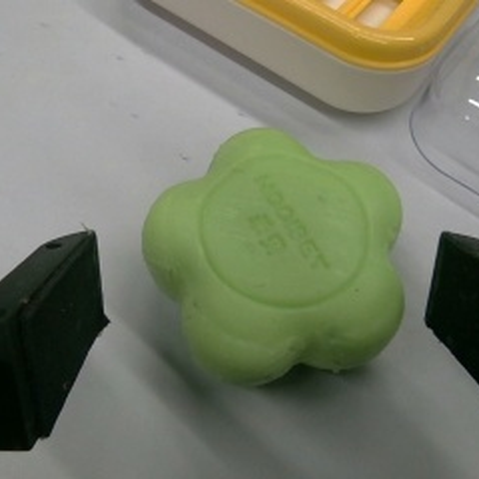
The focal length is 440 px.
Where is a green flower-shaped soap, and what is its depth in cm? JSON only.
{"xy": [280, 256], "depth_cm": 9.5}
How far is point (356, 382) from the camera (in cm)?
11.8
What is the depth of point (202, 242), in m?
0.097
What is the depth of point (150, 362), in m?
0.119
